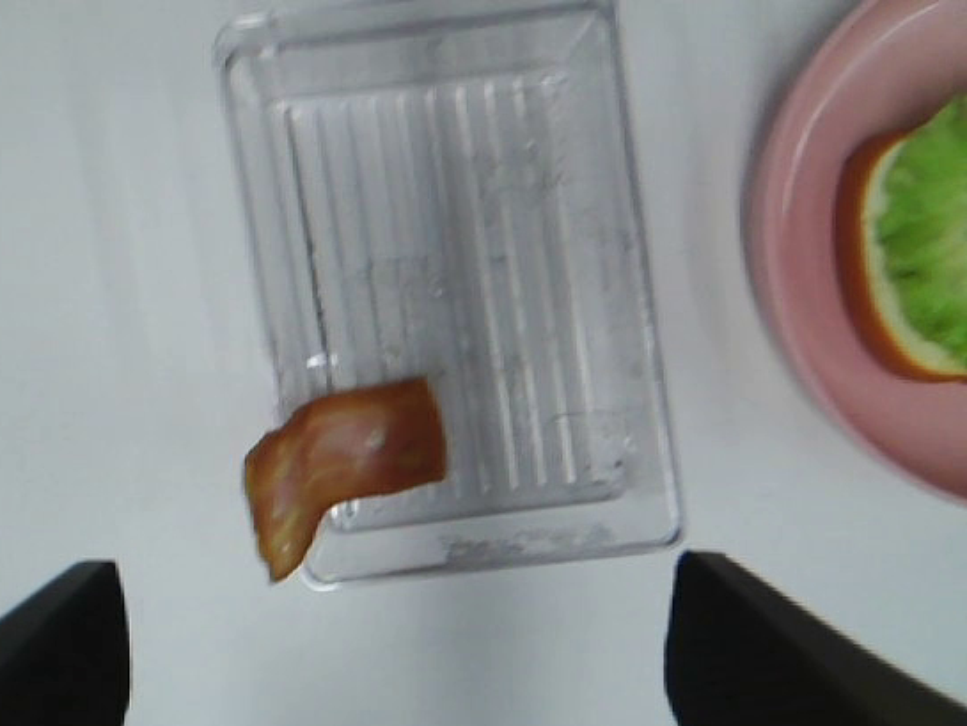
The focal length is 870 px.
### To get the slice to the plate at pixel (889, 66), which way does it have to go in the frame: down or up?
up

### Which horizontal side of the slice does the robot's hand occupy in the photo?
left

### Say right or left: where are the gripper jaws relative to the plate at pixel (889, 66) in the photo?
left

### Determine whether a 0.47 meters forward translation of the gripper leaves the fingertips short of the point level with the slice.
no

